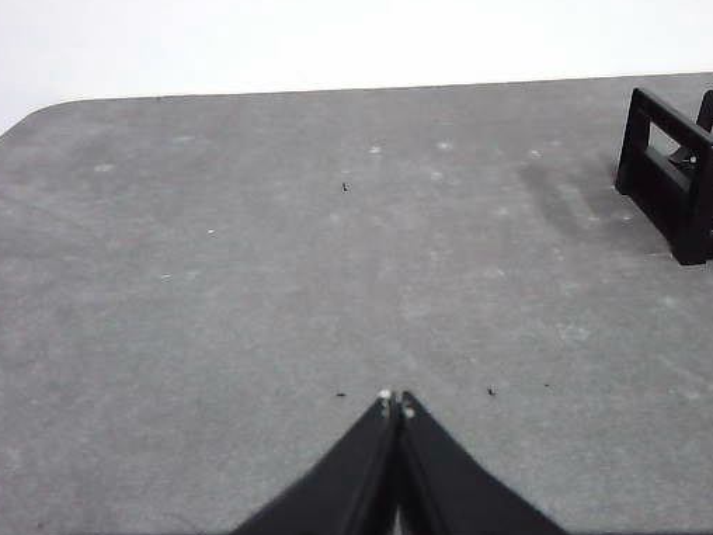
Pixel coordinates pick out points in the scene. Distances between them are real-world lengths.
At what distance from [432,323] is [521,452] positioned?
0.331 ft

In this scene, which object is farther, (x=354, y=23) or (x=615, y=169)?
(x=354, y=23)

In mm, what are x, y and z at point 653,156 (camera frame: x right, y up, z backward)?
(211, 79, -445)

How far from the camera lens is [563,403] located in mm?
294

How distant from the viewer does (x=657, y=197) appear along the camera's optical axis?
1.431 ft

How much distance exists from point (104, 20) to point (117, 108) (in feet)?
0.300

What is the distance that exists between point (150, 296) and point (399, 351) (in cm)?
16.0

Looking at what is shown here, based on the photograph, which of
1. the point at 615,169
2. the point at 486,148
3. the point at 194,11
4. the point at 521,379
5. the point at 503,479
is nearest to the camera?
the point at 503,479

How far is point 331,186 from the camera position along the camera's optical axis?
0.522 meters

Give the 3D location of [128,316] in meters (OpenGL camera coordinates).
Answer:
(-0.131, -0.028, -0.376)

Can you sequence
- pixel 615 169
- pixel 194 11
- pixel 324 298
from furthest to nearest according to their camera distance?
pixel 194 11
pixel 615 169
pixel 324 298

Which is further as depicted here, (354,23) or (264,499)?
(354,23)

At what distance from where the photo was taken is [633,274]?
0.387 m

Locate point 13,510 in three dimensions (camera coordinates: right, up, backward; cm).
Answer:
(-13.7, -9.8, -26.3)

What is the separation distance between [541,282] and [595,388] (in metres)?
0.096

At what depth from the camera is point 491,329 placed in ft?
1.138

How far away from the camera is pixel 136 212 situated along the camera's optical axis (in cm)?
49.4

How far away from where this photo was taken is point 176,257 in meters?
0.433

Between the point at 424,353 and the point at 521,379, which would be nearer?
the point at 521,379

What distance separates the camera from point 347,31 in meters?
0.724

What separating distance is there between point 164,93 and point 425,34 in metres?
0.304

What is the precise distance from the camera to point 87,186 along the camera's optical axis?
54.1 centimetres

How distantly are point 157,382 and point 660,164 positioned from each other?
350mm
